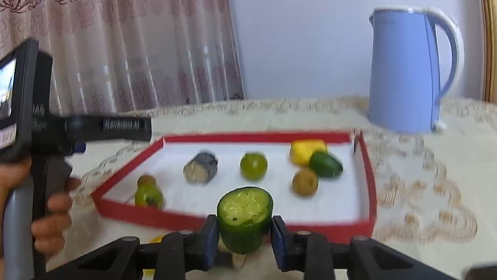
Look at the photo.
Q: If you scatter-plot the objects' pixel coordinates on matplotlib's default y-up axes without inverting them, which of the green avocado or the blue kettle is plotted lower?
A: The blue kettle
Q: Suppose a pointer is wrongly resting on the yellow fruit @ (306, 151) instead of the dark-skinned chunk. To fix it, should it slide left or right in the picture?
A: Left
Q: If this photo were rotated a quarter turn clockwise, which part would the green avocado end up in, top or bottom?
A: Bottom
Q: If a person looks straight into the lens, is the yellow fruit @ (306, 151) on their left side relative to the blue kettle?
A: No
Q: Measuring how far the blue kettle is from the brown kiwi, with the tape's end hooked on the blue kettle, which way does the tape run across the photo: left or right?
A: Left
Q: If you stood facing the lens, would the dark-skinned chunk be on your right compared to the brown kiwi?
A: Yes
